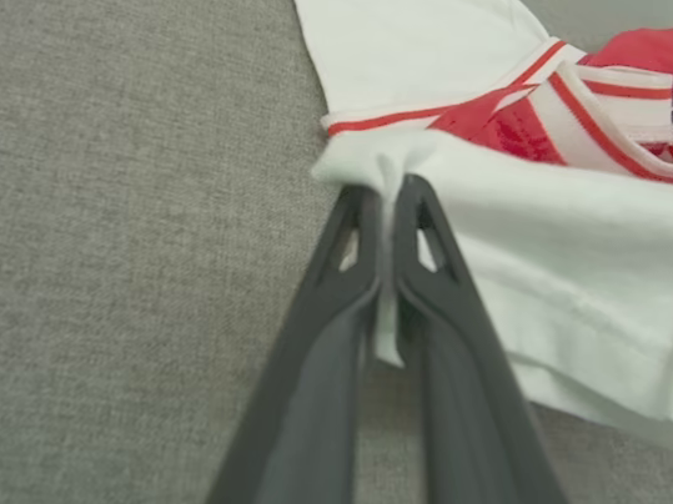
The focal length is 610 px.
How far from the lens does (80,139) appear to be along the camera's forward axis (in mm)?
156

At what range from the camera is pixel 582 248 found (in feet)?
0.389

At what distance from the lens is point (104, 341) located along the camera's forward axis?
5.37 inches

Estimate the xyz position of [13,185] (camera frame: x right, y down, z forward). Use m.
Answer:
(-0.074, -0.016, 0.144)

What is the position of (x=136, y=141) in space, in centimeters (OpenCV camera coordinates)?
(-5.3, -2.9, 16.3)

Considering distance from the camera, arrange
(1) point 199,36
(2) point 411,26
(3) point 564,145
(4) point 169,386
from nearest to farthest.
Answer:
(4) point 169,386
(3) point 564,145
(1) point 199,36
(2) point 411,26

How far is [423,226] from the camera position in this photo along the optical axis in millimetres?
93

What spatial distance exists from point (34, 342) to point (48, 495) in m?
0.029

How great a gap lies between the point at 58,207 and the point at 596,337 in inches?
4.81

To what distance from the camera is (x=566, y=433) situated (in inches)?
6.87

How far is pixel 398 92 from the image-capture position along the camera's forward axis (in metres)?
0.212

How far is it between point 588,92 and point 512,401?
0.135 meters

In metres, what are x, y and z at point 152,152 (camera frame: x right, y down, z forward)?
(-0.048, -0.027, 0.163)

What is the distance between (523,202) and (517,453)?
2.33 inches

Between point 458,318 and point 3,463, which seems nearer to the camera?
point 458,318

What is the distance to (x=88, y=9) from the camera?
180 millimetres

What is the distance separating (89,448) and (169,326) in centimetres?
2.9

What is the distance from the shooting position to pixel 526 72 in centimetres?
24.3

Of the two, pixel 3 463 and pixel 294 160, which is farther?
pixel 294 160

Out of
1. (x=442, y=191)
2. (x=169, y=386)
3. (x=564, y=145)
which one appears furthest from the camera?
(x=564, y=145)

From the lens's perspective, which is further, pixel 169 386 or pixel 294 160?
pixel 294 160

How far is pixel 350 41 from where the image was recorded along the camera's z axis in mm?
219

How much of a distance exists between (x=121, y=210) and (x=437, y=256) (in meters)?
0.093
